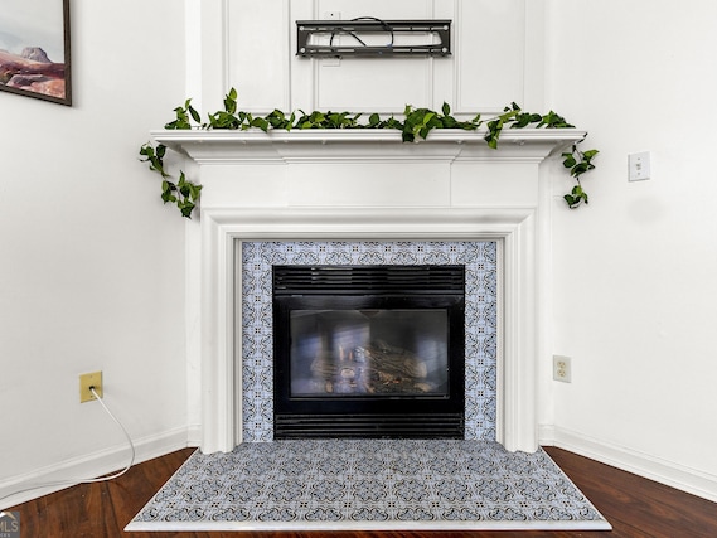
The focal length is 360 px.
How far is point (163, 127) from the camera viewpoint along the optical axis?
60.8 inches

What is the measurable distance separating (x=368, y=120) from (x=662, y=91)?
3.63ft

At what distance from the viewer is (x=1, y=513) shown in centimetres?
113

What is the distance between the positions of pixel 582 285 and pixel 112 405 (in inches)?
80.0

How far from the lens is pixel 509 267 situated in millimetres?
1620

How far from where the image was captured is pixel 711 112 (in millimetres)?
1320

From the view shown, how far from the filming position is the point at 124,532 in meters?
1.10

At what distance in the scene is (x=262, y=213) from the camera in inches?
60.0

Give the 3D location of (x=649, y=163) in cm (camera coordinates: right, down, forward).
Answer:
(110, -40, 143)

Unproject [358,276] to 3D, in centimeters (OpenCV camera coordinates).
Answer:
(0, 4, 168)

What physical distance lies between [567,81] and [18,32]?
2.15 meters

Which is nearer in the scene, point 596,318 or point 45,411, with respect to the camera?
point 45,411

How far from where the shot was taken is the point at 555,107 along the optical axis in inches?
66.1

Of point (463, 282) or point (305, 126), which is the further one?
point (463, 282)

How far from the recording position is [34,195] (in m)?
1.25

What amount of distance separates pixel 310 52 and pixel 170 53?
24.3 inches

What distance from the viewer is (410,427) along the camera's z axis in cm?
170

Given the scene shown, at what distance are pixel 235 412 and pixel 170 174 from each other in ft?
3.60

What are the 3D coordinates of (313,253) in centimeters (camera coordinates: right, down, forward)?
(-21, -7, 167)

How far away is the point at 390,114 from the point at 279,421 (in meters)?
1.49

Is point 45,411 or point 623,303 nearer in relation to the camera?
point 45,411
